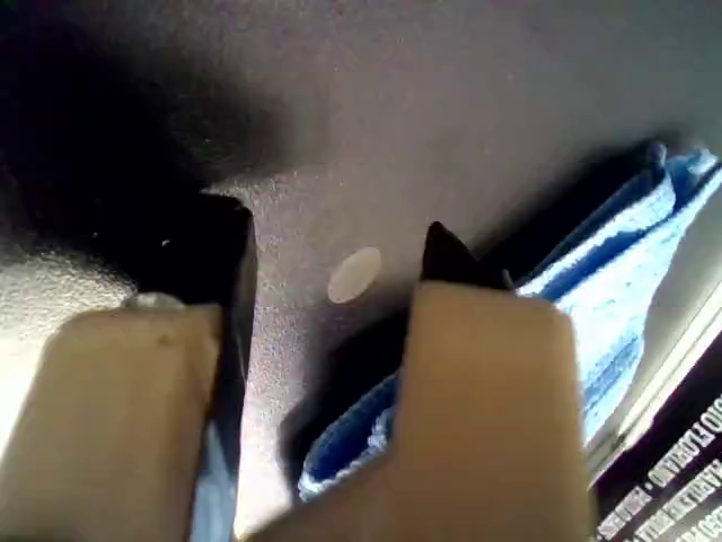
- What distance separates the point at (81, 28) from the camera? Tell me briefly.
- The z-distance from the camera to the point at (81, 28) is 95 millimetres.
